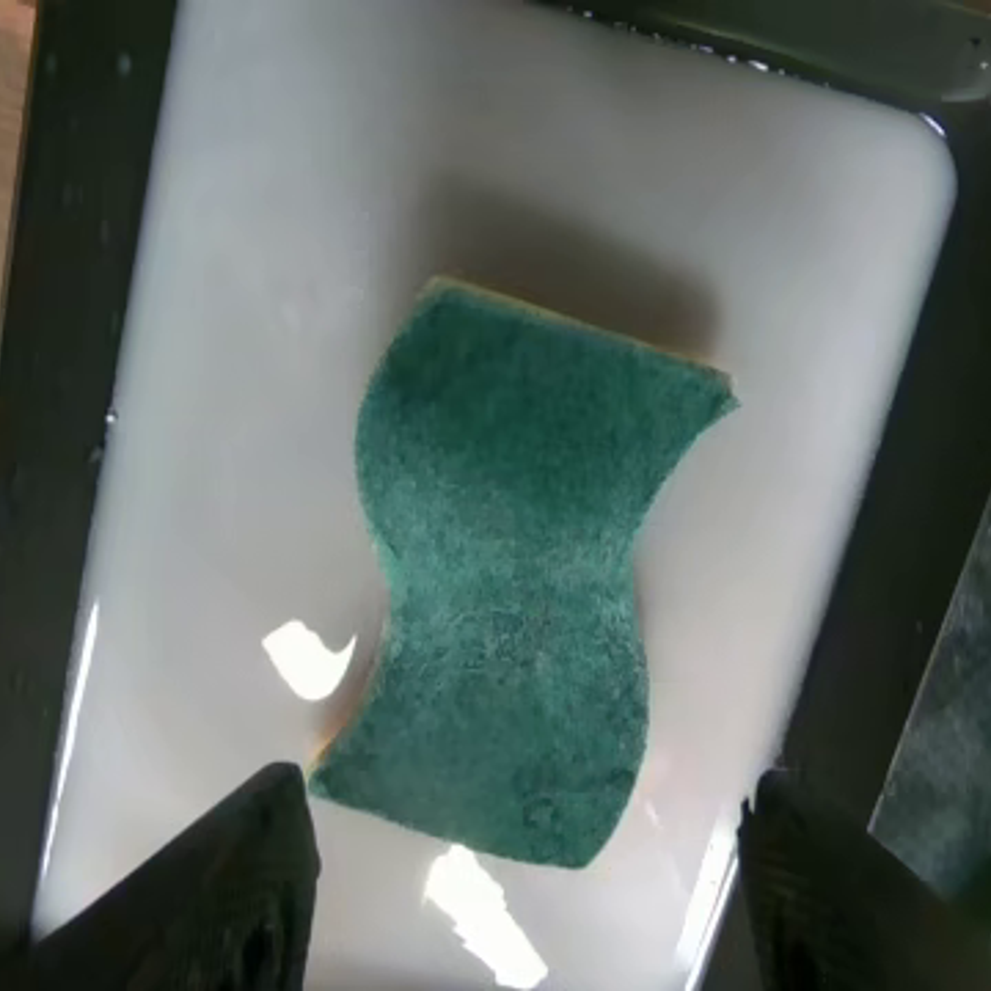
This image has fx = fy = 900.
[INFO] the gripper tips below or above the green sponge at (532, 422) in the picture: below
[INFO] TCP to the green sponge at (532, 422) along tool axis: 3.6 inches
